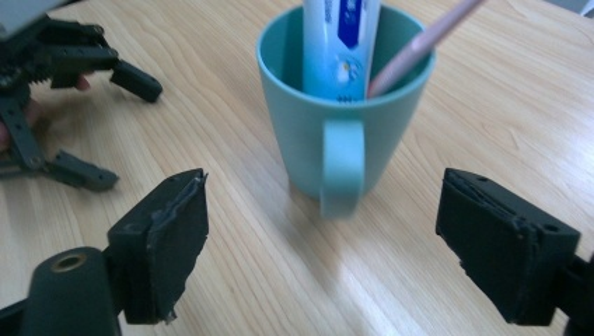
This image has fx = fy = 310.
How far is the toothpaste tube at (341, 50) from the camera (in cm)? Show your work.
Actual size ≈ 3.4 cm
Endpoints: (304, 49), (372, 51)
Size in pixels = √((372 − 304)² + (51 − 49)²) = 68 px
Distance from the camera = focal length × actual size ÷ size in pixels = 310 × 3.4 ÷ 68 = 15.5 cm
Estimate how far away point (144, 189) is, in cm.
22.6
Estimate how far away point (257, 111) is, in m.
0.266
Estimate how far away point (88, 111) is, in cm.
27.8
